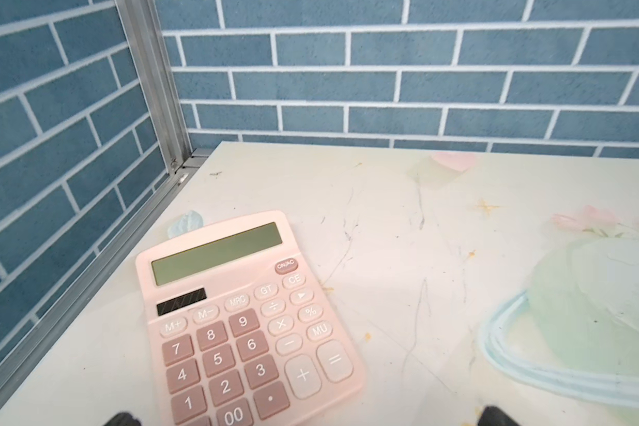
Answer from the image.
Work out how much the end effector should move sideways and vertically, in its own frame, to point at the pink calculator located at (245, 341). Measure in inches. It's 1.5 inches to the left and 2.9 inches down.
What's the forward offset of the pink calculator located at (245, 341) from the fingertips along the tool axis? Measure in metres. 0.093 metres.
